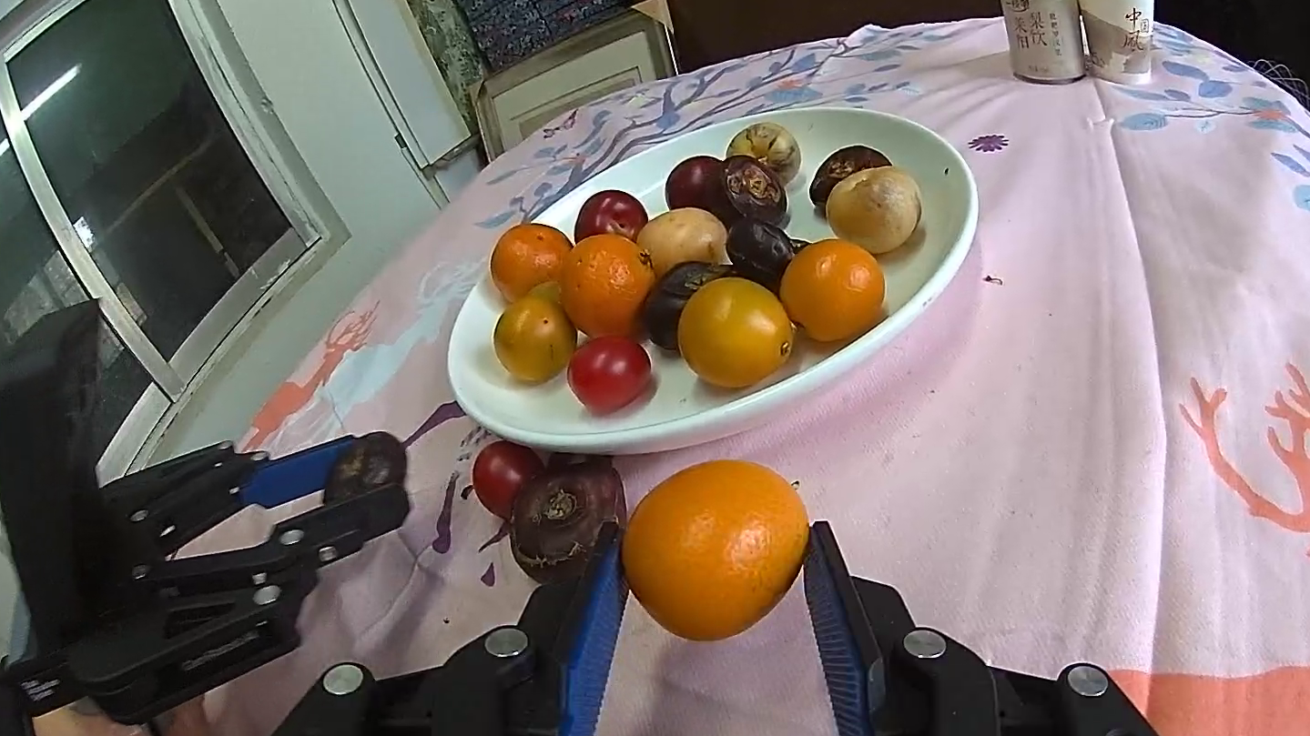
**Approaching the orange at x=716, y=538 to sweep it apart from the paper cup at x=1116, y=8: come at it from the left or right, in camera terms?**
Right.

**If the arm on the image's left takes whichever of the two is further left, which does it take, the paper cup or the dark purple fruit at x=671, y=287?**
The dark purple fruit.

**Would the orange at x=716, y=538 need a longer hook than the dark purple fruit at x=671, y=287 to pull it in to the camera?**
No.

